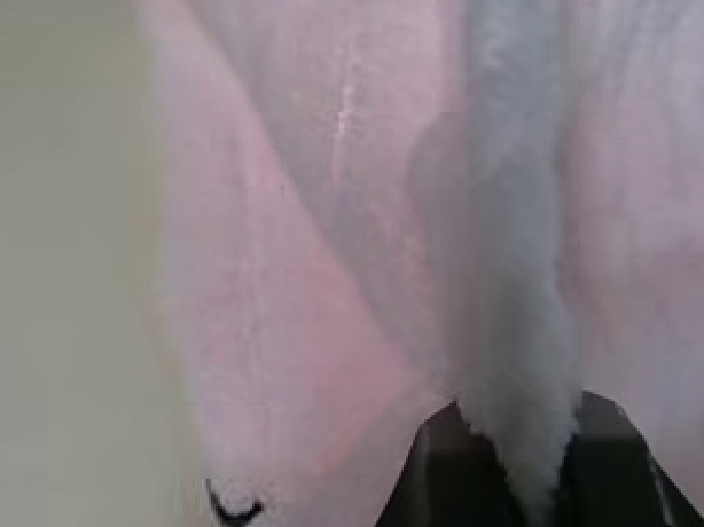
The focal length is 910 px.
1. Looking at this photo, is point (115, 521) or point (501, 525) farther from where the picture was taken?
[A] point (115, 521)
[B] point (501, 525)
A
2. Looking at this photo, is point (551, 337) or point (138, 260) farther from where the picture was taken?
[A] point (551, 337)
[B] point (138, 260)
B
3. Looking at this photo, is point (601, 413) or point (235, 205) farther from where the picture was taken?
[A] point (235, 205)
[B] point (601, 413)
A
4. Give an estimate of the distance between point (551, 337) and point (546, 461).
1.2cm.
5. Quick one: depth of point (546, 461)?
[A] 0.8cm
[B] 1.7cm
[C] 3.4cm
[D] 7.0cm
D
6. What's the 3D distance point (235, 205) to point (115, 521)?
[A] 0.6cm
[B] 1.2cm
[C] 4.7cm
[D] 2.4cm
C
7. Straight-line distance, point (501, 525) to point (601, 413)?
[A] 4.1cm
[B] 2.4cm
[C] 1.4cm
C
